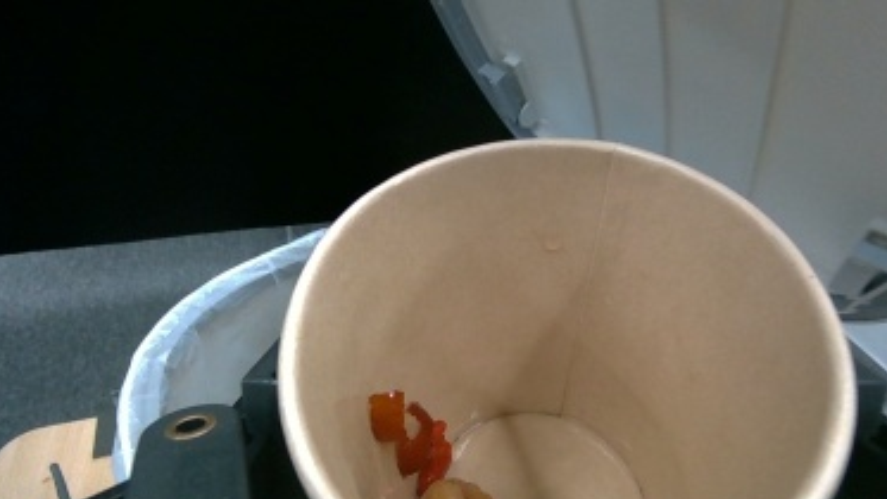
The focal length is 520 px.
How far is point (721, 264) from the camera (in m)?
0.090
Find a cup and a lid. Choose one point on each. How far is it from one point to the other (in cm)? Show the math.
Cup: pixel (652, 295), depth ≈ 11.0 cm
Lid: pixel (726, 108), depth ≈ 14.8 cm
Gap in the image plane ≈ 6.3 cm
Depth gap = 14.8 - 11.0 = 3.8 cm
Straight-line distance = √(gap in the image plane² + depth gap²) = √(6.3² + 3.8²) = 7.4 cm
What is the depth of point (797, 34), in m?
0.115
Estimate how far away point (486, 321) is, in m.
0.132
